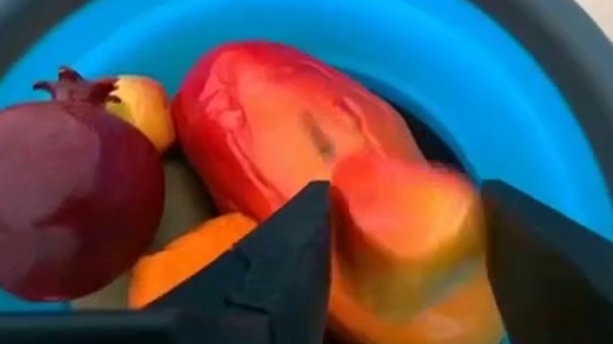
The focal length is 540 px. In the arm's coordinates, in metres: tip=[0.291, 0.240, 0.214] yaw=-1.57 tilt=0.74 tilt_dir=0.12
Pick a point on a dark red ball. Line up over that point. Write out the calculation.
Dark red ball: at (53, 199)
Going straight down, the gripper lands at: (402, 198)
Offset right in the picture ≈ -0.075 m
Offset up in the picture ≈ 0.000 m
Picture right, in the arm's axes = (cos(yaw), sin(yaw)) = (cos(-1.57), sin(-1.57)) = (0.001, -1.000)
Picture up, in the arm's axes = (-sin(yaw), cos(yaw)) = (1.000, 0.001)
Move = offset right × picture right + offset up × picture up = -0.075 × (0.001, -1.000) + 0.000 × (1.000, 0.001) = (0.000, 0.075) m
New position = tip + move = (0.291, 0.240) + (0.000, 0.075) = (0.291, 0.315) m
Distance to move = √(0.000² + 0.075²) = 0.075 m
Lined up already (within 0.02 m)? 0.075 ≥ 0.02, so no
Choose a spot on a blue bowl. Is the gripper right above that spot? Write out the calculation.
Blue bowl: at (547, 51)
Going straight down, the gripper lands at: (402, 198)
Offset right in the picture ≈ 0.035 m
Offset up in the picture ≈ 0.035 m
Picture right, in the arm's axes = (cos(yaw), sin(yaw)) = (cos(-1.57), sin(-1.57)) = (0.001, -1.000)
Picture up, in the arm's axes = (-sin(yaw), cos(yaw)) = (1.000, 0.001)
Move = offset right × picture right + offset up × picture up = 0.035 × (0.001, -1.000) + 0.035 × (1.000, 0.001) = (0.035, -0.035) m
New position = tip + move = (0.291, 0.240) + (0.035, -0.035) = (0.326, 0.205) m
Distance to move = √(0.035² + (-0.035)²) = 0.049 m
Lined up (within 0.02 m)? 0.049 ≥ 0.02, so no
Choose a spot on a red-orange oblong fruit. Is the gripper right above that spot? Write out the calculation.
Red-orange oblong fruit: at (317, 158)
Going straight down, the gripper lands at: (402, 198)
Offset right in the picture ≈ -0.022 m
Offset up in the picture ≈ 0.015 m
Picture right, in the arm's axes = (cos(yaw), sin(yaw)) = (cos(-1.57), sin(-1.57)) = (0.001, -1.000)
Picture up, in the arm's axes = (-sin(yaw), cos(yaw)) = (1.000, 0.001)
Move = offset right × picture right + offset up × picture up = -0.022 × (0.001, -1.000) + 0.015 × (1.000, 0.001) = (0.015, 0.022) m
New position = tip + move = (0.291, 0.240) + (0.015, 0.022) = (0.306, 0.262) m
Distance to move = √(0.015² + 0.022²) = 0.027 m
Lined up (within 0.02 m)? 0.027 ≥ 0.02, so no
